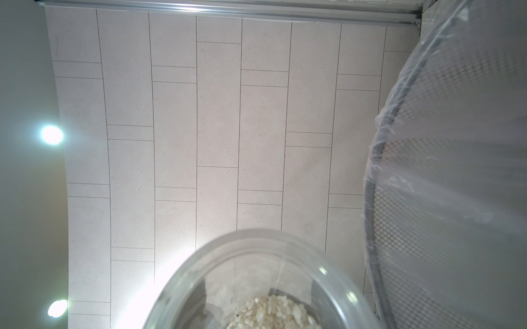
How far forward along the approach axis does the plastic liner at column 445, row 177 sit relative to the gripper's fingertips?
6.8 centimetres
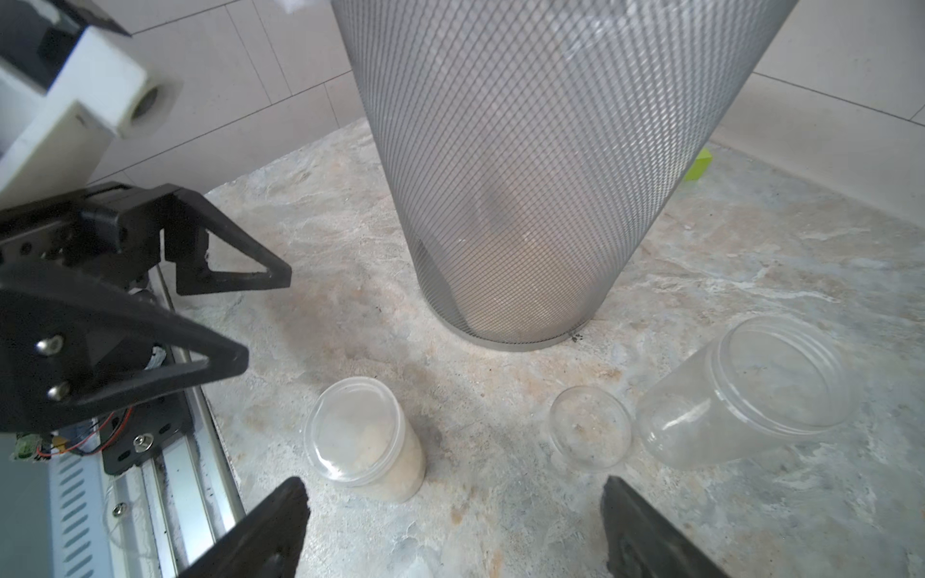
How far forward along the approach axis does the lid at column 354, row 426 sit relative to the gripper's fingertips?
7.3 centimetres
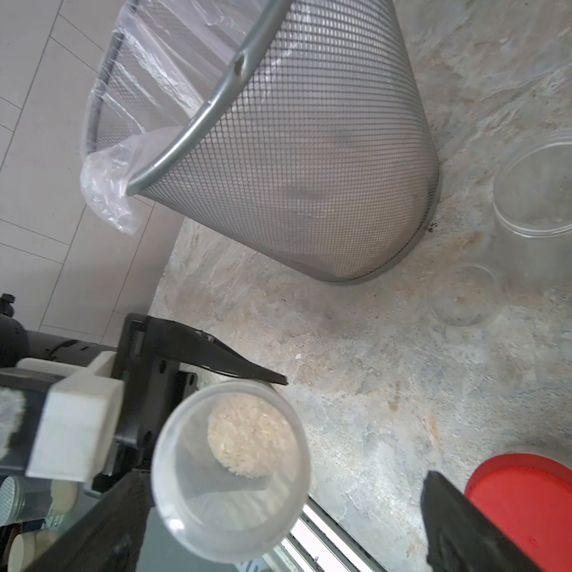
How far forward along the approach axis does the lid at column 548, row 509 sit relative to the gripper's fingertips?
4.1 centimetres
